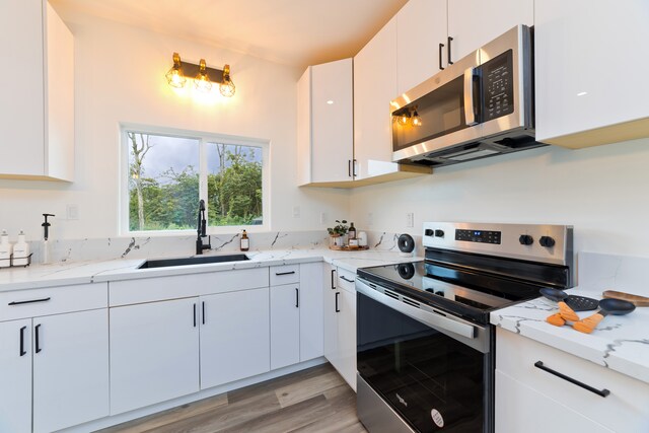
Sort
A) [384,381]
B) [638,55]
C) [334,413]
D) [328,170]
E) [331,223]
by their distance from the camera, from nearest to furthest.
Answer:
[638,55]
[384,381]
[334,413]
[328,170]
[331,223]

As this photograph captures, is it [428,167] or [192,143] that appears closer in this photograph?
[428,167]

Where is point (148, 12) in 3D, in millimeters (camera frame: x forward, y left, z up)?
(1887, 1252, 1450)

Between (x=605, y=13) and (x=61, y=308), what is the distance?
8.38 ft

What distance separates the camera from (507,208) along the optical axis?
55.7 inches

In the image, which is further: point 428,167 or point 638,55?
point 428,167

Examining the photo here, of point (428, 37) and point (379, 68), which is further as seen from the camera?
point (379, 68)

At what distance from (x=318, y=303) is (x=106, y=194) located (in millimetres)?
1758

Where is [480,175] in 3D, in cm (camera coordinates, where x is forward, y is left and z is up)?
(157, -92, 24)

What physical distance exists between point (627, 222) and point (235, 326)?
2029mm

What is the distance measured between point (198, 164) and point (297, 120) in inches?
39.5

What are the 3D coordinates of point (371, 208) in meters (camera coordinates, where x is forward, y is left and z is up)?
(2.48, -0.44, 0.08)

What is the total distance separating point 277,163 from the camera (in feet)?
8.25

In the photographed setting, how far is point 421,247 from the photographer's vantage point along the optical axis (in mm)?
1899

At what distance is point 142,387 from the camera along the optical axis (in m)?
1.54

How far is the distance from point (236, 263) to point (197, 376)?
735 mm

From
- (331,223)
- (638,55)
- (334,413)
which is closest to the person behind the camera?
(638,55)

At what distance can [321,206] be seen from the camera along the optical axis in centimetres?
268

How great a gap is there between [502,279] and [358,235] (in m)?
1.35

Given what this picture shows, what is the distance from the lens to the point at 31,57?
4.94 ft

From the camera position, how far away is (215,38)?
215 centimetres

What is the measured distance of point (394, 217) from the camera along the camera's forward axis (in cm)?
220

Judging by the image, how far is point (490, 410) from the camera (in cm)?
86
